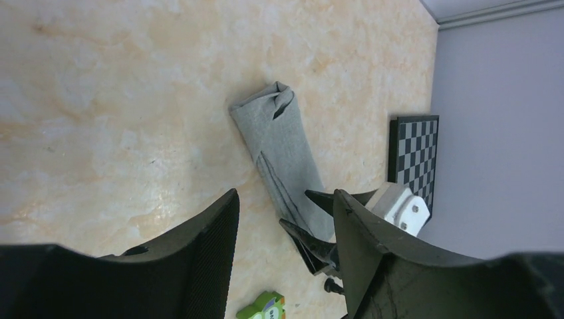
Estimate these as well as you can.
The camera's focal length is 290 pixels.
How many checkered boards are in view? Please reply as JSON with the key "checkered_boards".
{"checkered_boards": 1}
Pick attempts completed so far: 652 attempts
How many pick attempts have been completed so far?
652 attempts
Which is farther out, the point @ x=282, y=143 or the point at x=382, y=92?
the point at x=382, y=92
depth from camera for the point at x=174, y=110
~272mm
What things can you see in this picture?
A folded grey cloth, a black-and-white checkered board, a green object, a white and black object and dark gripper fingers are on or above a marbled tan surface.
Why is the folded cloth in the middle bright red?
The folded cloth isn't red; it's grey.
